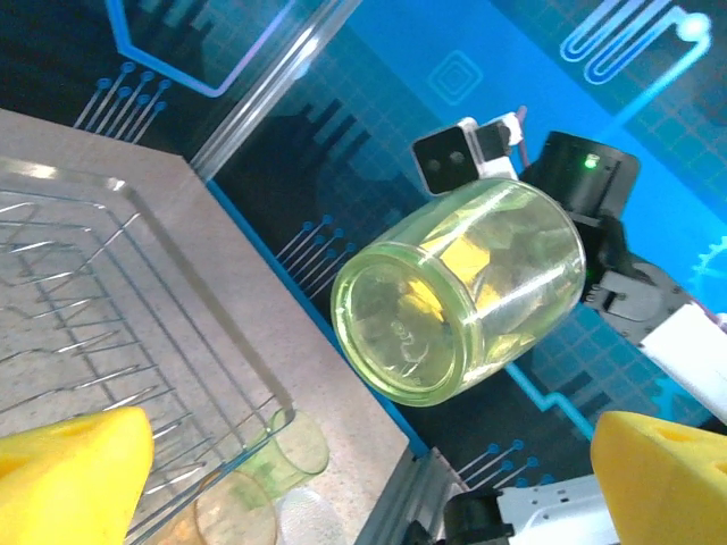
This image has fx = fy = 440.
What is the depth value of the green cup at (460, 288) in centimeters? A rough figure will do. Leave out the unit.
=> 15
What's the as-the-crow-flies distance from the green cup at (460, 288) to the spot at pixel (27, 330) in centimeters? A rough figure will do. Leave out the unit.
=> 41
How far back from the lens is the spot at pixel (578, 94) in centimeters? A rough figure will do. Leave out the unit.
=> 71
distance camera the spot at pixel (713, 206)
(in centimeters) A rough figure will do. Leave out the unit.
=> 66
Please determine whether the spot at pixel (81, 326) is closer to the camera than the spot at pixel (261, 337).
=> Yes.
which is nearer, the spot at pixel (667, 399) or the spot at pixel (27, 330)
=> spot at pixel (27, 330)
